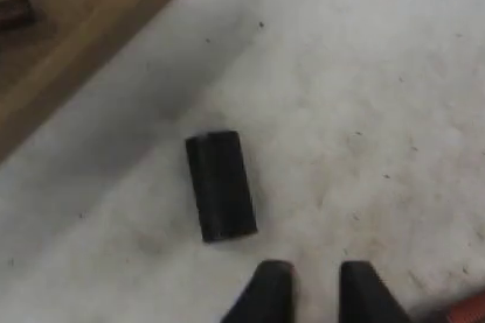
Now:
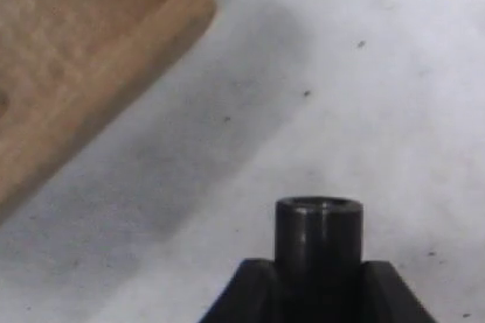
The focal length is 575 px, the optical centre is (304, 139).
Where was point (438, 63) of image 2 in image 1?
[350, 4]
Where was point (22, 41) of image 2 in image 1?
out of view
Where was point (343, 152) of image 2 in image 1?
[289, 64]
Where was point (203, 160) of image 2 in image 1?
[193, 69]
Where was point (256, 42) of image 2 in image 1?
out of view
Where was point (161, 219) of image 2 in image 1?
[166, 110]
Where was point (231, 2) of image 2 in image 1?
out of view
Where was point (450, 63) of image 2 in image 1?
[358, 4]
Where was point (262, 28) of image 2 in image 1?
out of view
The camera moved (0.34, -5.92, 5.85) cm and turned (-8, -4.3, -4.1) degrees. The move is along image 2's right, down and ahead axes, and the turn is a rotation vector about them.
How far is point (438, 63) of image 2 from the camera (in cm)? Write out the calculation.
Same point in image 1: (350, 4)
Lens distortion: small
Corrected for the turn = (350, 4) rotated by (8, 4.3, 4.1) degrees = (410, -80)
Disparity in y = -80 - 63 = -143 px
Pixels from centre = -80 - 139 = -219 px
Depth = (focal length * move down - pixels from centre * move ahead) / disparity = (575 * (-5.92) - (-219) * 5.85) / (-143) = (-3404 - (-1281.15)) / (-143) = -2122.85 / (-143) = 14.8 cm
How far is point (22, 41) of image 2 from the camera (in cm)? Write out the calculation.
Same point in image 1: out of view, so can't triangulate
Depth by eye: about 12.8 cm
